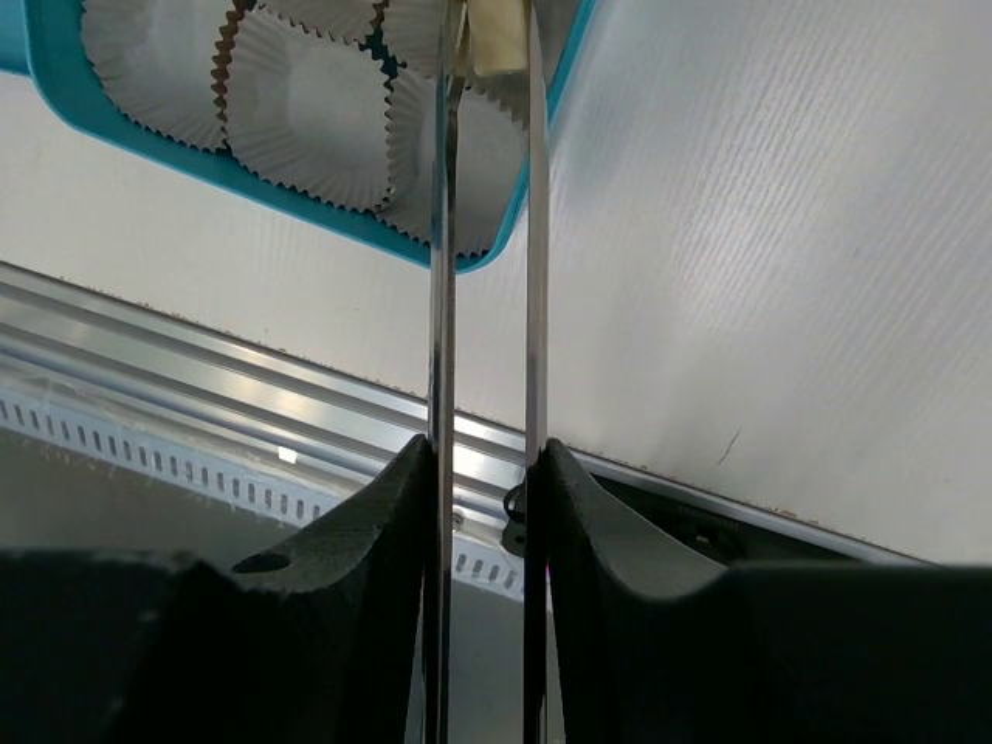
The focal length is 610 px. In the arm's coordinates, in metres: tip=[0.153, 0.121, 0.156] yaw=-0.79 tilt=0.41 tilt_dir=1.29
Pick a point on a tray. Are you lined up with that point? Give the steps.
Tray: pixel (64, 76)
Going straight down, the gripper lands at: (560, 255)
Offset right in the picture ≈ -0.188 m
Offset up in the picture ≈ 0.072 m
Picture right, in the arm's axes = (cos(yaw), sin(yaw)) = (cos(-0.79), sin(-0.79)) = (0.704, -0.710)
Picture up, in the arm's axes = (-sin(yaw), cos(yaw)) = (0.710, 0.704)
Move = offset right · picture right + offset up · picture up = -0.188 · (0.704, -0.710) + 0.072 · (0.710, 0.704) = (-0.081, 0.184) m
Goal = tip + move = (0.153, 0.121) + (-0.081, 0.184) = (0.072, 0.305) m
Distance to move = √((-0.081)² + 0.184²) = 0.201 m
Lined up (within 0.02 m)? 0.201 ≥ 0.02, so no
